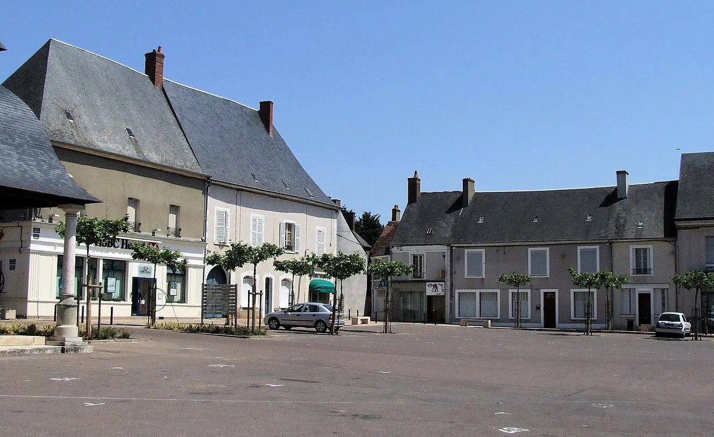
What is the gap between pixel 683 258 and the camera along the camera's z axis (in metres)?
50.5

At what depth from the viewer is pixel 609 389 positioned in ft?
50.8

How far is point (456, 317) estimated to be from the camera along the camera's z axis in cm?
5659

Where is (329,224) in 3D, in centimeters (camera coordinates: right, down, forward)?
(-179, 40, 5365)

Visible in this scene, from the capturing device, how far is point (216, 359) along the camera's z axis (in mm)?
18264

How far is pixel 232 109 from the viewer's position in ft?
164

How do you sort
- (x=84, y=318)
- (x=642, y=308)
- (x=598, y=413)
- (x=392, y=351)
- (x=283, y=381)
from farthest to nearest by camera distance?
(x=642, y=308) → (x=84, y=318) → (x=392, y=351) → (x=283, y=381) → (x=598, y=413)

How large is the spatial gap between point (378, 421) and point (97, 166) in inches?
1155

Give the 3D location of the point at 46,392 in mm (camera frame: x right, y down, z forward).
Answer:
(-4217, 2365, 11472)

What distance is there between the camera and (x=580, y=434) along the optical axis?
9.95 meters

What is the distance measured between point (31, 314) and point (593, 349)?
21338 millimetres

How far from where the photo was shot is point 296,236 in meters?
49.8

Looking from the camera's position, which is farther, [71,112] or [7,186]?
[71,112]

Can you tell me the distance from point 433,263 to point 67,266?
1579 inches

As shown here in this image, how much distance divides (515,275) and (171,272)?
21663 mm

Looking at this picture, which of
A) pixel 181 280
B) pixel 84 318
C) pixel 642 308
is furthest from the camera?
pixel 642 308

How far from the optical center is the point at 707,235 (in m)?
50.2

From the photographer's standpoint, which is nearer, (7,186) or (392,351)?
(7,186)

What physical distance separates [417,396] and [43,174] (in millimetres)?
10160

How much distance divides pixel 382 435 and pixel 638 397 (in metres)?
6.64

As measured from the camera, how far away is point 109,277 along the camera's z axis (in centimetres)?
3736

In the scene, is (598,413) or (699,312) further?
(699,312)

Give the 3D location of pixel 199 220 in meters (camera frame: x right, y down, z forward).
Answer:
(-8.04, 0.08, 42.95)
